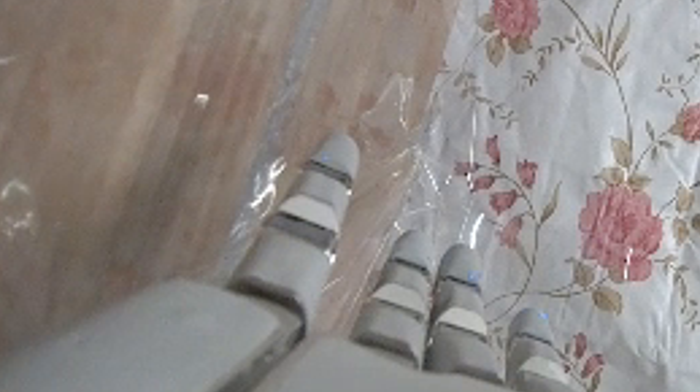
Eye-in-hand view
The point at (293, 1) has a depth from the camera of 0.26 meters.
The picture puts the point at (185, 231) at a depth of 0.24 meters.
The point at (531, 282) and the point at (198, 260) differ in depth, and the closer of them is the point at (198, 260).
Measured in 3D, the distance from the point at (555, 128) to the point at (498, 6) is 0.12 meters.
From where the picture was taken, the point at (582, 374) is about 0.51 meters away.
